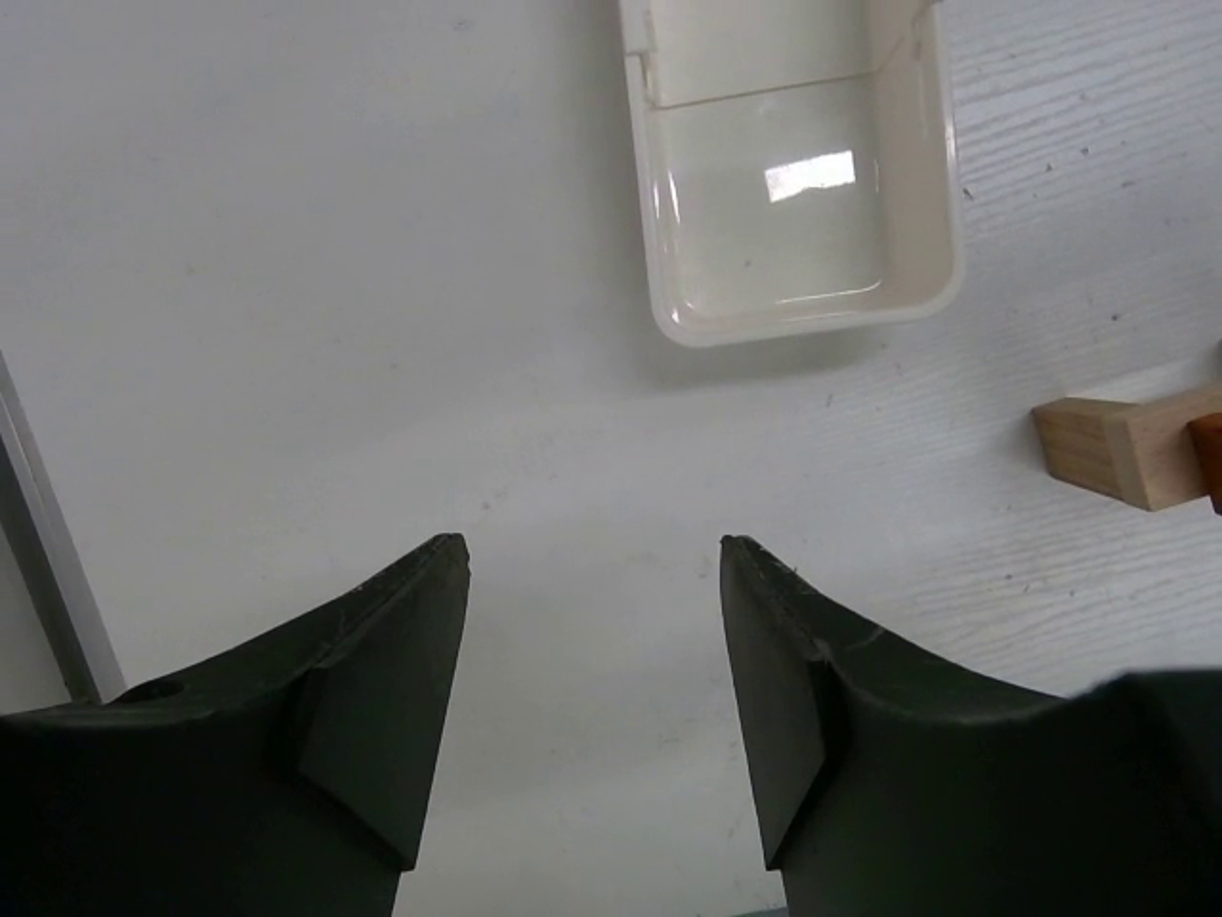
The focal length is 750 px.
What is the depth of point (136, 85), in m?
0.31
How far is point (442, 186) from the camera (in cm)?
30.4
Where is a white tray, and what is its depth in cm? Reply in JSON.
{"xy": [795, 128], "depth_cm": 28.5}
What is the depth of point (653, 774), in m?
0.33
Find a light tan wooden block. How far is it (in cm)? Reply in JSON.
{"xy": [1131, 453], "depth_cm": 22.0}
